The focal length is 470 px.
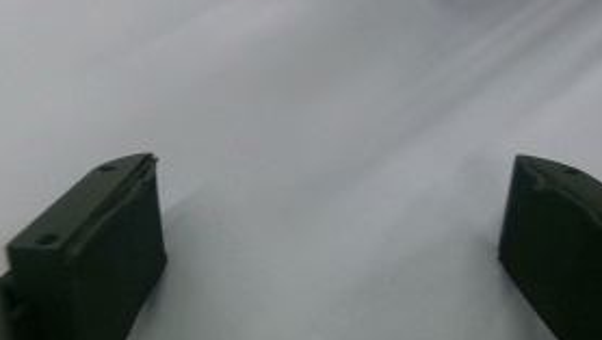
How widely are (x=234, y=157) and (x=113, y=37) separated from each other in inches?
2.06

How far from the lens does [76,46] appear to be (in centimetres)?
13.2

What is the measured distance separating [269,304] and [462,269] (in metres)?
0.043

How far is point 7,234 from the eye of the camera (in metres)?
0.106

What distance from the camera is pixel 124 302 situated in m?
0.079

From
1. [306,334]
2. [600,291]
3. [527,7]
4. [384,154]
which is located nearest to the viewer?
[600,291]

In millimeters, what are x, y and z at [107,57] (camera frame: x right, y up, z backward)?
(-53, 31, -130)

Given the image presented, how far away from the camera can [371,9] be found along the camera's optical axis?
13.9 cm

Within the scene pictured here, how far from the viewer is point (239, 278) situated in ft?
0.335

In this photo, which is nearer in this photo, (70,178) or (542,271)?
(542,271)

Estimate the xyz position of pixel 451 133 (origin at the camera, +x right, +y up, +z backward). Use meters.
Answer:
(0.038, 0.009, -0.120)

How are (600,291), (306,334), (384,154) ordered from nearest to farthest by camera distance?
(600,291) → (306,334) → (384,154)

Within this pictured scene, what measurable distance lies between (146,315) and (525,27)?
0.419 feet

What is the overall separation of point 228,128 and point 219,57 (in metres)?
0.023

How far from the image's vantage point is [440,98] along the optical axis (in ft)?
0.410

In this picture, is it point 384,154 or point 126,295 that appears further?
point 384,154

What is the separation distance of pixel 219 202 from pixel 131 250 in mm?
32

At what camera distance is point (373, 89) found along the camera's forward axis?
126mm

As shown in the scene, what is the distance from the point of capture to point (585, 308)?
0.073 meters

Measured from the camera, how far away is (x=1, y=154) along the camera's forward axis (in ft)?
0.379

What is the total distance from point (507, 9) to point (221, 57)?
85 mm

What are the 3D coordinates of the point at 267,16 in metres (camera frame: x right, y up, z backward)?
(-0.010, 0.044, -0.138)

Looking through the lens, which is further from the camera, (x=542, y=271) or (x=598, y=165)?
(x=598, y=165)
